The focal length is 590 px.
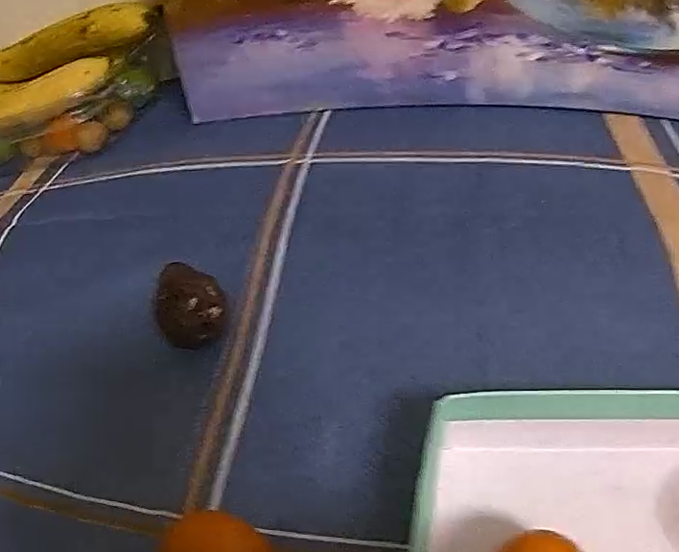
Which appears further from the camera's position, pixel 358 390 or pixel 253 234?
pixel 253 234

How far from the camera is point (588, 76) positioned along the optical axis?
34.5 cm

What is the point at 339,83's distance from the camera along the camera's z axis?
0.380 meters

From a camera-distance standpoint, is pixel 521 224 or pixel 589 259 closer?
pixel 589 259

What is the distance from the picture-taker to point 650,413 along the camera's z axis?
0.582 ft

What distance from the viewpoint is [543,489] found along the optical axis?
0.182m

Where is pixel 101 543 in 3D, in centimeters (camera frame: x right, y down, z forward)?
(-8.7, 9.7, 18.7)

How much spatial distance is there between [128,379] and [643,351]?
219mm

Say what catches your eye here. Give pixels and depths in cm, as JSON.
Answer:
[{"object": "desk", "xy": [455, 277], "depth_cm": 25.8}, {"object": "dark wrinkled fruit", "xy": [189, 306], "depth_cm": 23.7}]

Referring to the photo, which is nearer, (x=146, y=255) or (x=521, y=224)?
(x=521, y=224)

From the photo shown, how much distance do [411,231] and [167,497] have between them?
0.543ft

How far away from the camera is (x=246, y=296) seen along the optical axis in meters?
0.268

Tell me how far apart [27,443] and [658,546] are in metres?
0.256

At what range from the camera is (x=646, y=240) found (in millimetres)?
258

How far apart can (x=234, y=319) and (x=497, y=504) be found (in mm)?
139

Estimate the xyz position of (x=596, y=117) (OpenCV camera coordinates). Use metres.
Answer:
(0.168, -0.110, 0.352)

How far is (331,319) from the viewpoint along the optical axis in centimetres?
25.1

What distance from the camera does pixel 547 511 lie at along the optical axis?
0.176 m
